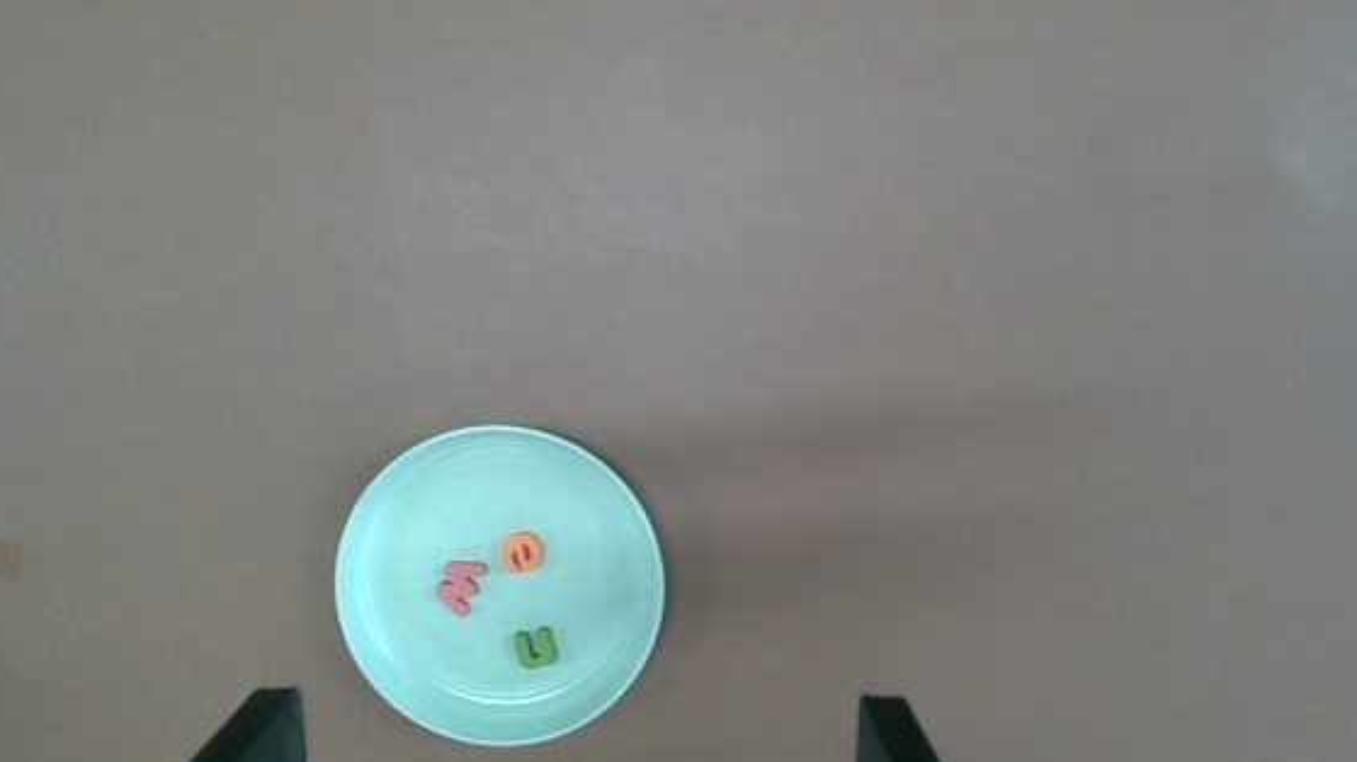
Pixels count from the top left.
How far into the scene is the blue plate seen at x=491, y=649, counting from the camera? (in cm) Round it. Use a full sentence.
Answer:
Seen from the camera, the blue plate seen at x=491, y=649 lies at a depth of 59 centimetres.
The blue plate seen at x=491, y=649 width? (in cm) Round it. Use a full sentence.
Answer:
Width-wise, the blue plate seen at x=491, y=649 comes in at 20 centimetres.
